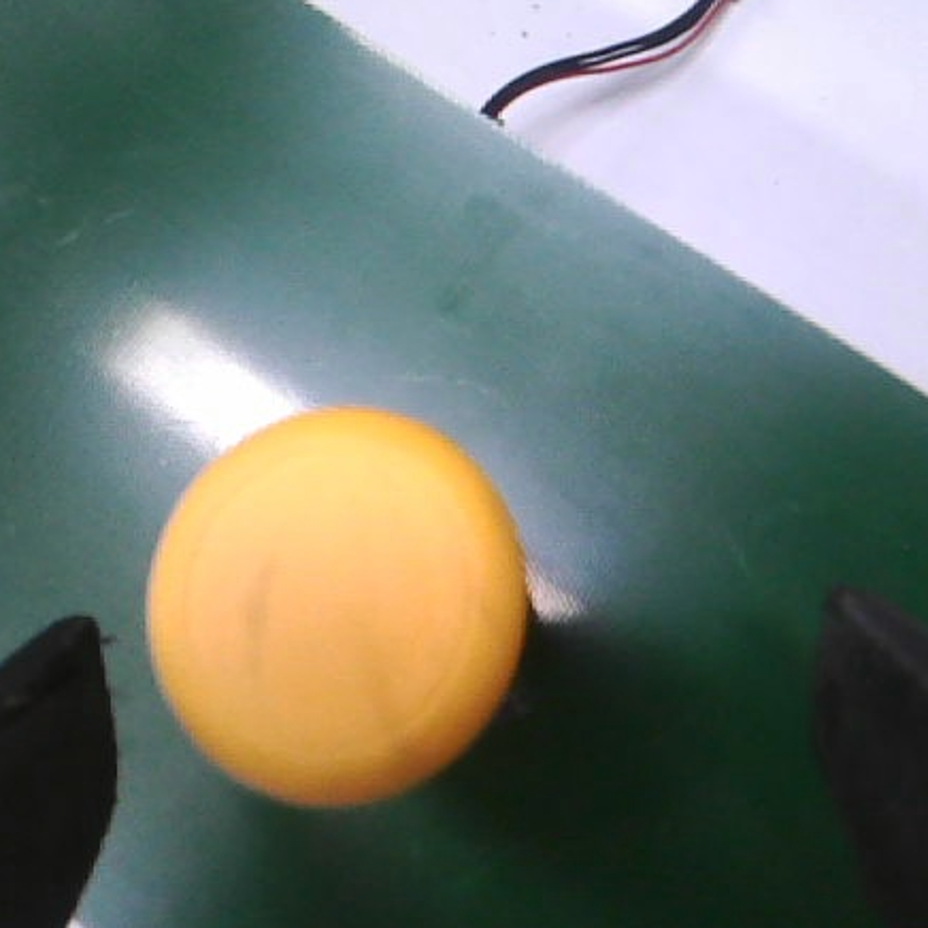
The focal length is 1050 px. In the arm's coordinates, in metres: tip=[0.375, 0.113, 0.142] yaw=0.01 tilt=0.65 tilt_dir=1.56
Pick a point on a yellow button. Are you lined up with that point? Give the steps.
Yellow button: pixel (337, 609)
Where the gripper would land if lowered straight down: (477, 686)
Gap right in the image ≈ -0.014 m
Gap up in the image ≈ 0.006 m
Image right, in the arm's axes = (cos(yaw), sin(yaw)) = (cos(0.01), sin(0.01)) = (1.000, 0.010)
Image up, in the arm's axes = (-sin(yaw), cos(yaw)) = (-0.010, 1.000)
Move = gap right · image right + gap up · image up = -0.014 · (1.000, 0.010) + 0.006 · (-0.010, 1.000) = (-0.014, 0.006) m
New position = tip + move = (0.375, 0.113) + (-0.014, 0.006) = (0.361, 0.119) m
Distance to move = √((-0.014)² + 0.006²) = 0.015 m
Lined up (within 0.02 m)? 0.015 < 0.02, so yes
